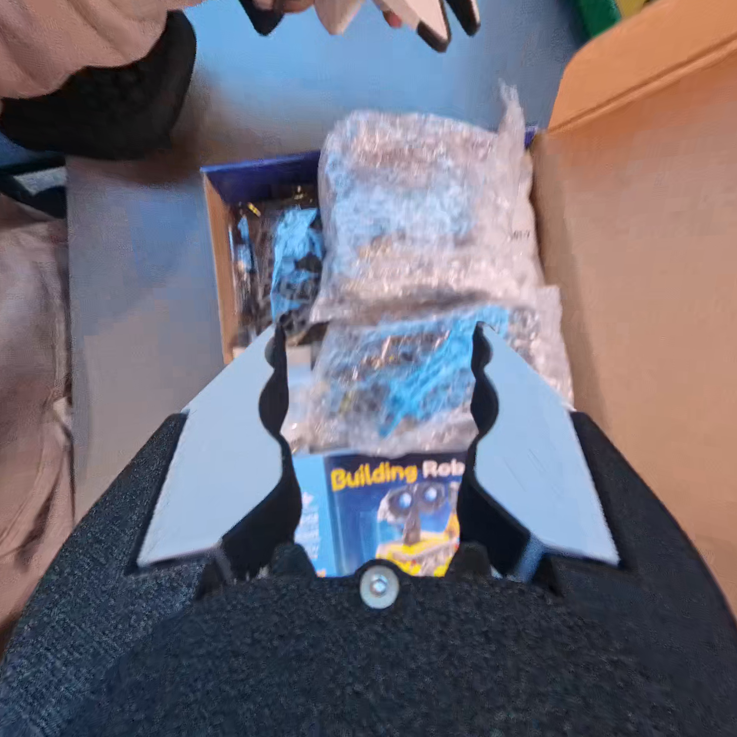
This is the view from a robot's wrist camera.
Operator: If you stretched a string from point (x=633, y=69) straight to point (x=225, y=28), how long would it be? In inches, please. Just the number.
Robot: 12.3
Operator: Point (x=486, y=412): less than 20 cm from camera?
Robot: Yep.
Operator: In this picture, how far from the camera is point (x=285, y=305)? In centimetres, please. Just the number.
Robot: 23.4
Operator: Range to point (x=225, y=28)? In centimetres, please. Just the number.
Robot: 29.4
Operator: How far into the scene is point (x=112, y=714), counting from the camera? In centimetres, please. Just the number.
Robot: 4.2
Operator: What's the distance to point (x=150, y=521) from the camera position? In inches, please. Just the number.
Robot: 2.6
